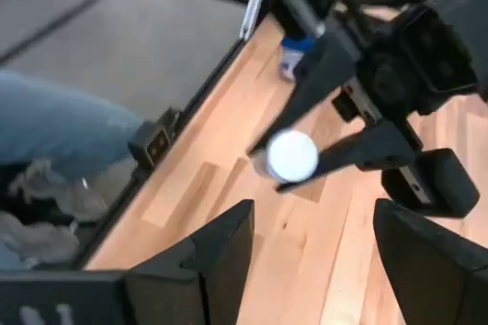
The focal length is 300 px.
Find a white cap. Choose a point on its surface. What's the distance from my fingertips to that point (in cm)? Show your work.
Where the fingertips would meet: pixel (316, 213), depth ~ 10.9 cm
White cap: pixel (292, 150), depth ~ 15.2 cm
Ahead = object depth - fingertip depth = 15.2 - 10.9 = 4.3 cm
Right of the fingertips ~ -0.8 cm
Down from the fingertips ~ -2.5 cm
Distance = sqrt(ahead**2 + right**2 + down**2) = sqrt(4.3**2 + (-0.8)**2 + (-2.5)**2) = 5.0 cm
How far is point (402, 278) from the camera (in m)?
0.084
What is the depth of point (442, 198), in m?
0.190
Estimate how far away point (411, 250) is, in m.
0.079
